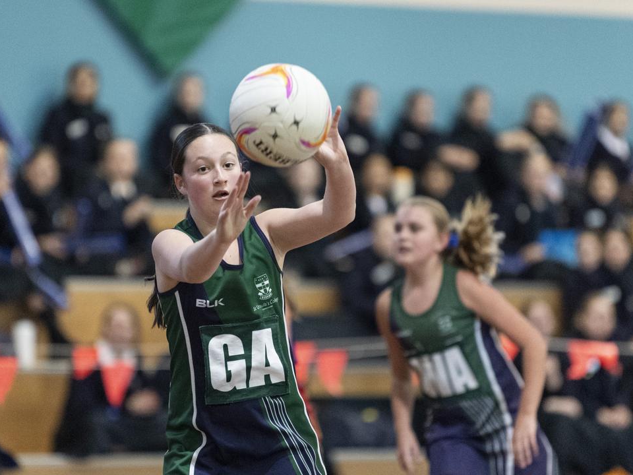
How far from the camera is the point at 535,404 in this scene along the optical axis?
9461 millimetres

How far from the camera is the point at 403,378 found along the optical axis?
10.4 metres

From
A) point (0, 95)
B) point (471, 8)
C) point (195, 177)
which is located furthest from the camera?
point (471, 8)

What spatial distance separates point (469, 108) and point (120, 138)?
3928 mm

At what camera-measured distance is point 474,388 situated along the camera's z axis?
9.68 metres

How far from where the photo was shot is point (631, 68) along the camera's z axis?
2527cm

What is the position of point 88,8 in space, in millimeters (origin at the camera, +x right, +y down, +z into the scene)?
(-2223, -2230, 21450)

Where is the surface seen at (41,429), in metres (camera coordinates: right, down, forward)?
(-1.98, 1.38, 15.83)

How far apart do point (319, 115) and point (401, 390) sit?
3967 millimetres

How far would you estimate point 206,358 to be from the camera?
22.4ft

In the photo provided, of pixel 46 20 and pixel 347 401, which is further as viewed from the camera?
pixel 46 20

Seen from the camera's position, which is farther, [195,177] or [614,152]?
[614,152]

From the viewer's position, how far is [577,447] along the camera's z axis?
49.7 feet

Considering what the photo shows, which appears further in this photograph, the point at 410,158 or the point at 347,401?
the point at 410,158

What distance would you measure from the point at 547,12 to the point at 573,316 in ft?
25.0

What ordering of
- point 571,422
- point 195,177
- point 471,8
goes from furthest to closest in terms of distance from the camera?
point 471,8
point 571,422
point 195,177

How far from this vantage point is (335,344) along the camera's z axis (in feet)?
55.9

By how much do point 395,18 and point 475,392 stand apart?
566 inches

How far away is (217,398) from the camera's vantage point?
6819mm

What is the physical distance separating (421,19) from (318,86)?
17.3 m

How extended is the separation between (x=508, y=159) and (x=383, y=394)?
16.0 feet

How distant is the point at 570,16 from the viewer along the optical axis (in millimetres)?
24968

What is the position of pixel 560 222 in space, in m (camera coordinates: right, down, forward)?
(2.29, -0.14, 20.60)
